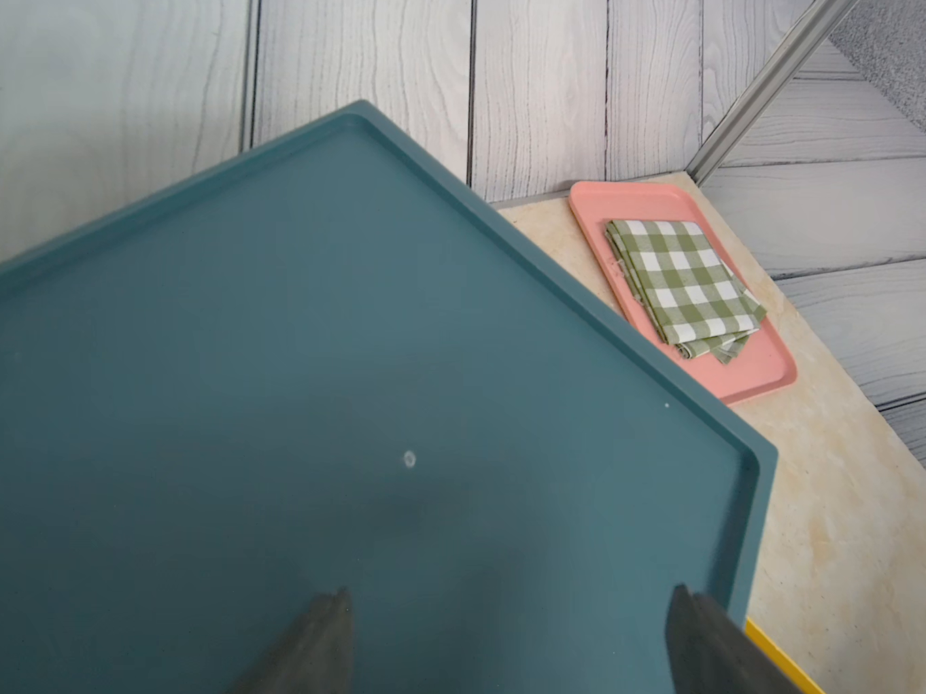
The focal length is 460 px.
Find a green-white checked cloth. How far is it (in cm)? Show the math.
Pixel: (707, 315)
Edges: (630, 220), (737, 354)
Span in pixels = sqrt((737 - 630)^2 + (354 - 220)^2) = 171 px
Real span: about 19.2 cm
Distance from the camera = focal length * real span / span in pixels = 460 * 19.2 / 171 = 51.6 cm
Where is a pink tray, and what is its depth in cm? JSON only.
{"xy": [761, 371], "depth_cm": 53.7}
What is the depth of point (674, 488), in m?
0.152
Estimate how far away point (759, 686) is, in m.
0.066
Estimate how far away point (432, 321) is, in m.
0.157
